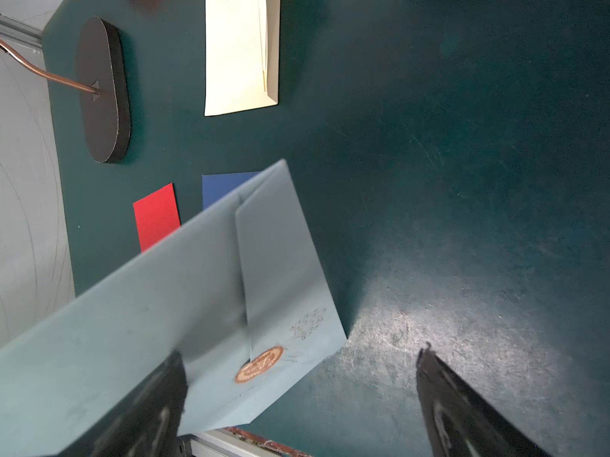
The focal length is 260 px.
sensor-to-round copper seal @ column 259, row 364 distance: 15.4 centimetres
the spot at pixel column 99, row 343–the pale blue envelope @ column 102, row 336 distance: 0.3 centimetres
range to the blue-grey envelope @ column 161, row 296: 7.5 centimetres
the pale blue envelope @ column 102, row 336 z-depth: 7.1 centimetres
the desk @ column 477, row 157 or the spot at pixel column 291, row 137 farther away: The spot at pixel column 291, row 137
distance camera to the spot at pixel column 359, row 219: 23.3 centimetres
